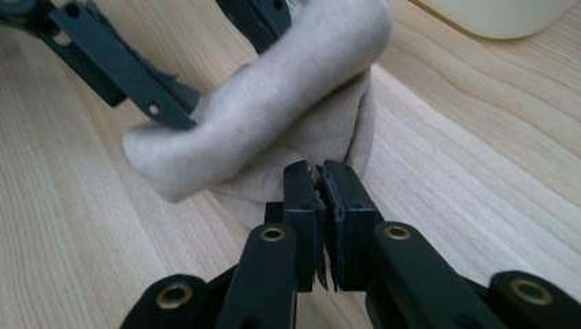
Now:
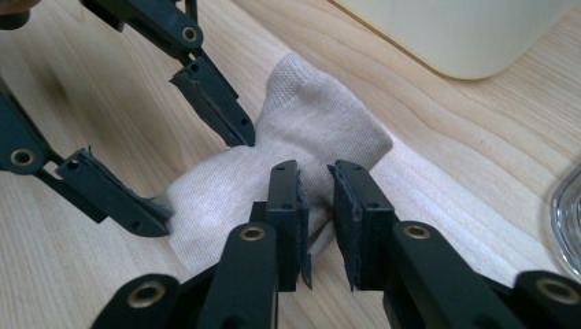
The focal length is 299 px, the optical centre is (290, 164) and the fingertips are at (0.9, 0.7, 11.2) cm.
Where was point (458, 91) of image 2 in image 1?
[491, 52]
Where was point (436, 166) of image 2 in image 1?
[467, 130]
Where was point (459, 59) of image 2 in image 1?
[492, 19]
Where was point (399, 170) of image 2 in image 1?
[425, 134]
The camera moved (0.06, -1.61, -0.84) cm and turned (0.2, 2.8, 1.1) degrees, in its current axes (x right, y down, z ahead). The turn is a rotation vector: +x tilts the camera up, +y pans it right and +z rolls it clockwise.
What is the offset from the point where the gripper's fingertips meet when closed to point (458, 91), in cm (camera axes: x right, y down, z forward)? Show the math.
In image 1: (491, 52)
Lens distortion: small
With the camera's turn undone = (491, 52) rotated by (-0.2, -2.8, -1.1) degrees = (468, 53)
Shift in y = 53 - 91 = -38 px
Pixels from centre = 53 - 164 = -111 px
Depth = (focal length * move down - pixels from centre * move ahead) / shift = (299 * (-1.61) - (-111) * (-0.84)) / (-38) = (-481.39 - 93.24) / (-38) = -574.63 / (-38) = 15.1 cm
Right of the camera = (x - centre x) * depth / focal length = (458 - 290) * 15.1 / 299 = 8.5 cm
Down from the camera = (y - centre y) * depth / focal length = (91 - 164) * 15.1 / 299 = -3.7 cm
Offset = (right, down, depth) - fingertips = (8.5, -3.7, 15.1) - (0.9, 0.7, 11.2) = (7.6, -4.4, 3.9) cm
Would the fingertips close on that exact spot? no
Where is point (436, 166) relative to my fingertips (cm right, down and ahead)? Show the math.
In image 1: (467, 130)
Lens distortion: small
With the camera's turn undone = (467, 130) rotated by (-0.2, -2.8, -1.1) degrees = (447, 129)
Shift in y = 129 - 166 = -37 px
Pixels from centre = 129 - 164 = -35 px
Depth = (focal length * move down - pixels from centre * move ahead) / shift = (299 * (-1.61) - (-35) * (-0.84)) / (-37) = (-481.39 - 29.4) / (-37) = -510.79 / (-37) = 13.8 cm
Right of the camera = (x - centre x) * depth / focal length = (436 - 290) * 13.8 / 299 = 6.7 cm
Down from the camera = (y - centre y) * depth / focal length = (166 - 164) * 13.8 / 299 = 0.1 cm
Offset = (right, down, depth) - fingertips = (6.7, 0.1, 13.8) - (0.9, 0.7, 11.2) = (5.8, -0.6, 2.6) cm
Would the fingertips close on that exact spot? no
